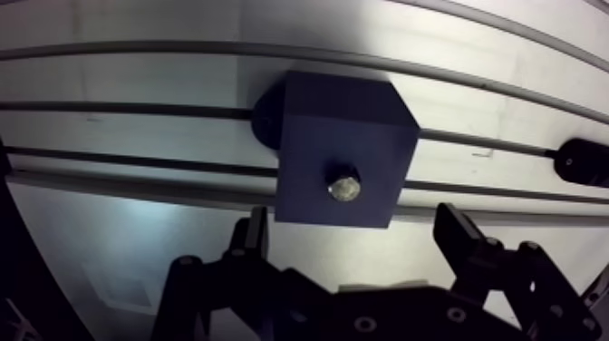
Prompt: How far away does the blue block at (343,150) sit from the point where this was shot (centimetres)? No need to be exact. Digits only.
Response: 19

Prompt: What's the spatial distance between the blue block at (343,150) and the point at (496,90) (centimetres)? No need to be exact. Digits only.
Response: 15

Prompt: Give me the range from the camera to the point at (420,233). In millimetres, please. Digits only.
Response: 307

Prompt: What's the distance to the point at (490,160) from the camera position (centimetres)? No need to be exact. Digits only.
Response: 27

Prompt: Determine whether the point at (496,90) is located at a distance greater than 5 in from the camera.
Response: Yes.

